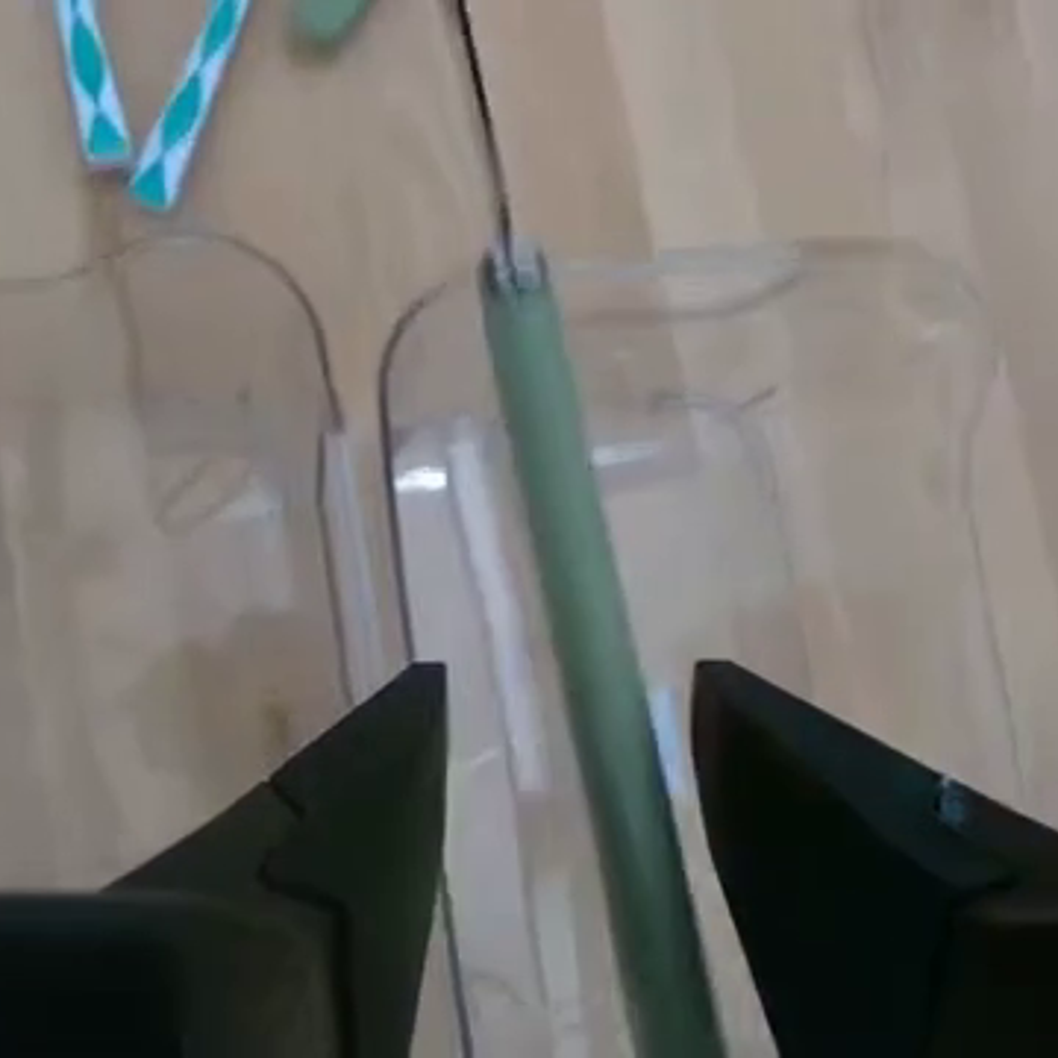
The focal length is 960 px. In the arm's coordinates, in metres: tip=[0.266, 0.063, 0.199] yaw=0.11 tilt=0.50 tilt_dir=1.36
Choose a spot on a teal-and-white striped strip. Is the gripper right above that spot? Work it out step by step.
Teal-and-white striped strip: at (192, 101)
Spot straight below the gripper: (402, 659)
Gap right in the picture ≈ -0.072 m
Gap up in the picture ≈ 0.184 m
Picture right, in the arm's axes = (cos(yaw), sin(yaw)) = (cos(0.11), sin(0.11)) = (0.994, 0.110)
Picture up, in the arm's axes = (-sin(yaw), cos(yaw)) = (-0.110, 0.994)
Move = gap right × picture right + gap up × picture up = -0.072 × (0.994, 0.110) + 0.184 × (-0.110, 0.994) = (-0.092, 0.175) m
New position = tip + move = (0.266, 0.063) + (-0.092, 0.175) = (0.174, 0.238) m
Length of the move = √((-0.092)² + 0.175²) = 0.198 m
Lined up (within 0.02 m)? 0.198 ≥ 0.02, so no
